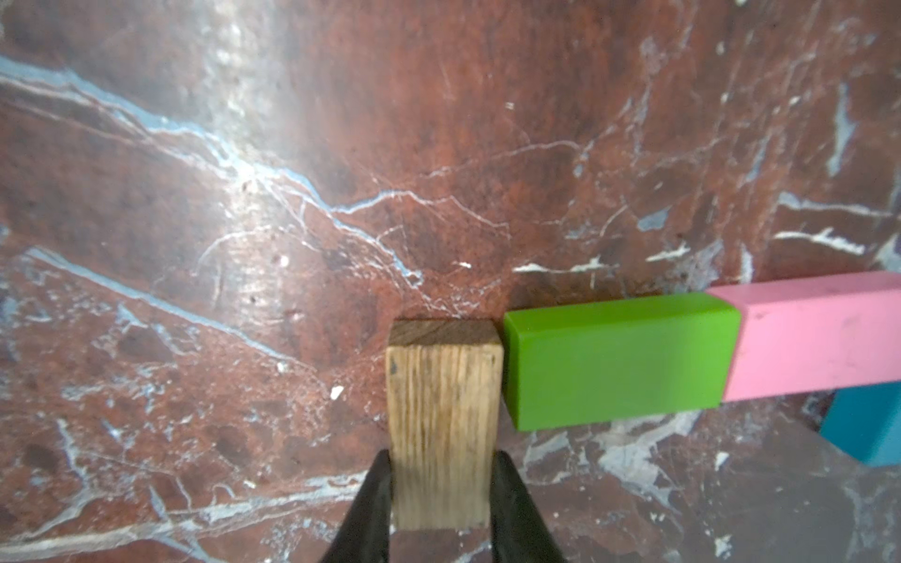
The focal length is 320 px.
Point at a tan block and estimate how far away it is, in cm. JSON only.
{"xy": [443, 404], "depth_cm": 8.2}
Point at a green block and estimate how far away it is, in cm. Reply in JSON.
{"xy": [619, 360], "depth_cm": 8.4}
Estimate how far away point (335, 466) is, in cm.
10.6
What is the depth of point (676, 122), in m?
0.081
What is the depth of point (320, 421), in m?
0.100
